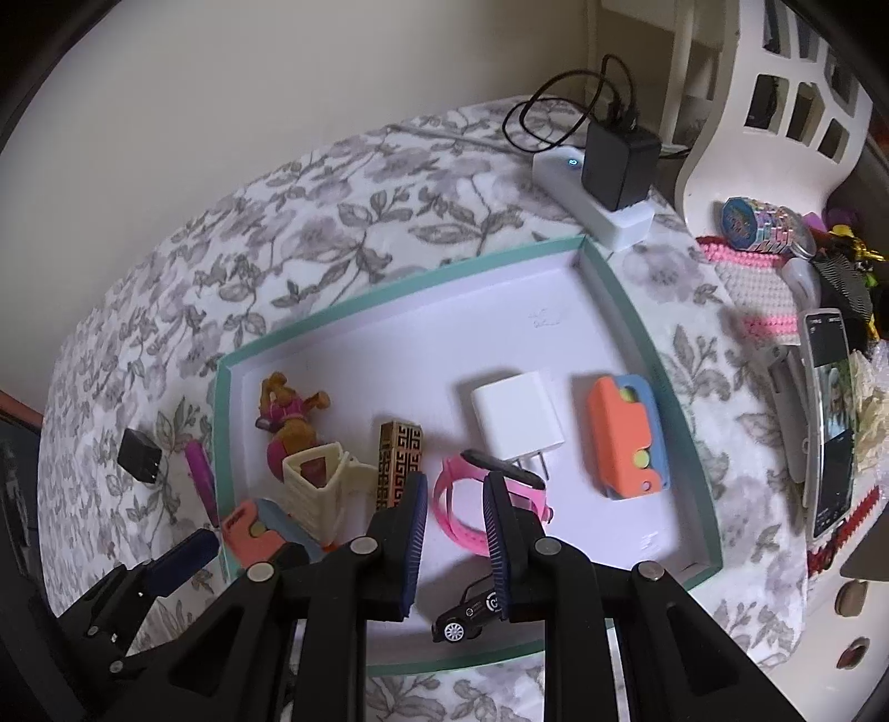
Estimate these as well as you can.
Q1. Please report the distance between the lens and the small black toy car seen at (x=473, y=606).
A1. 14.8 cm

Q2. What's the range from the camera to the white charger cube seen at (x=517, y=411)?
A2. 17.9 cm

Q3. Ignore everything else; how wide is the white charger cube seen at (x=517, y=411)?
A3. 4.1 cm

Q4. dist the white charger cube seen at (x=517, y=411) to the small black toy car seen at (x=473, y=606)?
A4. 10.5 cm

